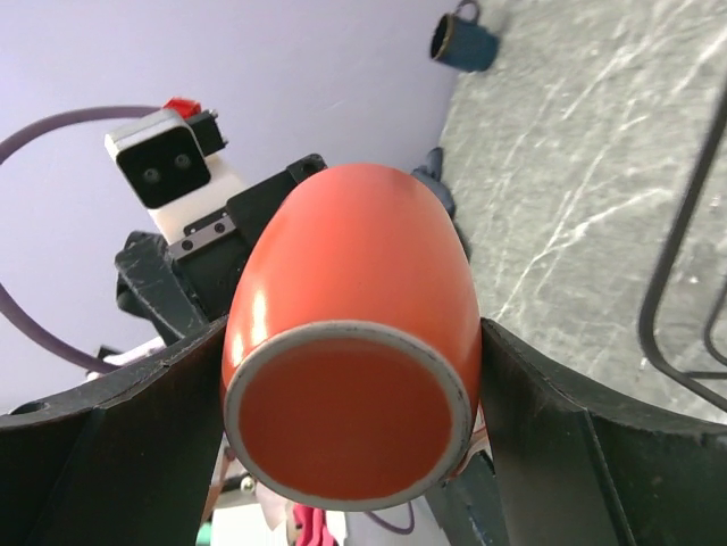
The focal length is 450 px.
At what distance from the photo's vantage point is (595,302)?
38.6 centimetres

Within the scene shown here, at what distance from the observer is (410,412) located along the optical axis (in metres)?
0.103

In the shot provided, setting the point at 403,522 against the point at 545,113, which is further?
the point at 403,522

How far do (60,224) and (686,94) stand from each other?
0.833 m

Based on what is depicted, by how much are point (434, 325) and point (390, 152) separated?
73.3 cm

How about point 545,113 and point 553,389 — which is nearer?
point 553,389

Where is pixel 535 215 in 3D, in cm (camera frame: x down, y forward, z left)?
(-6.0, 48.5, -17.8)

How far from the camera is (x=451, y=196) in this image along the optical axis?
2.241 ft

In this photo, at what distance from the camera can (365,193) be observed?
0.139 m

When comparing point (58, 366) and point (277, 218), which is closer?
point (277, 218)

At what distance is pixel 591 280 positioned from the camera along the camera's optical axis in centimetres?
39.5

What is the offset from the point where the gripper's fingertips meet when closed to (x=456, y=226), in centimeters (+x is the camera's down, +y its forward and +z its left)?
(-8.2, 50.3, -12.8)

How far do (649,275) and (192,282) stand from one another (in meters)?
0.326

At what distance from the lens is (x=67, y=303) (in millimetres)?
752

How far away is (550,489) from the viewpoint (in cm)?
8.4

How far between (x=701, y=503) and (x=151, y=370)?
9.6cm

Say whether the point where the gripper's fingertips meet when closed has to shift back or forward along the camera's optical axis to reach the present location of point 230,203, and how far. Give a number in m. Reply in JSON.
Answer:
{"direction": "forward", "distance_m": 0.097}

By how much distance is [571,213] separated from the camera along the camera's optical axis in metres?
0.431

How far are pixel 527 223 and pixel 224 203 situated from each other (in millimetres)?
350

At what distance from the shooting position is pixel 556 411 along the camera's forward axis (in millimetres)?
81

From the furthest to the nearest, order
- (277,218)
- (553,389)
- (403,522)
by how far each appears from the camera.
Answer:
(403,522) > (277,218) > (553,389)

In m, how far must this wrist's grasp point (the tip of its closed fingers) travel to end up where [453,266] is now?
0.041

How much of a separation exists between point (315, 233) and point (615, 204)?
35.0 cm

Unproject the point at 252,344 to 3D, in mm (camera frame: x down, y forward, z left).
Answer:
(16, 97, 26)

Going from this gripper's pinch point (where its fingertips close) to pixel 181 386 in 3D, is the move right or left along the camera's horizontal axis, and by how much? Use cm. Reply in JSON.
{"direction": "left", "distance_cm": 3.8}

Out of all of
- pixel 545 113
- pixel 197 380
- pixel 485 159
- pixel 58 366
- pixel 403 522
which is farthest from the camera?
pixel 58 366

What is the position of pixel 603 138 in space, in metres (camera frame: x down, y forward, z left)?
(-0.122, 0.408, -0.213)
